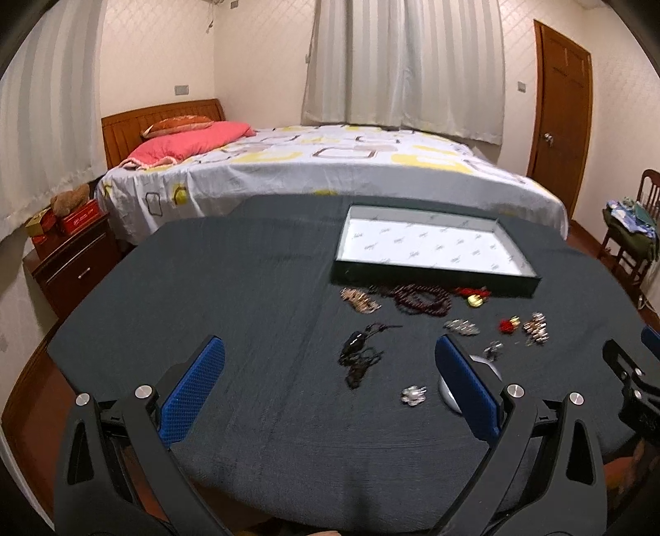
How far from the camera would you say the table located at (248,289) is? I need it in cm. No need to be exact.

34

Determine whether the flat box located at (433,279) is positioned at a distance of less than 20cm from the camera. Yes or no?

no

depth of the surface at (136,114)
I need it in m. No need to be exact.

1.02

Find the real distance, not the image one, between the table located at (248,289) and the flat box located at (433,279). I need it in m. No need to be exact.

0.26

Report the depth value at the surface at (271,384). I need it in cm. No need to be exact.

23

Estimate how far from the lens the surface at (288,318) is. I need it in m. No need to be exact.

0.30

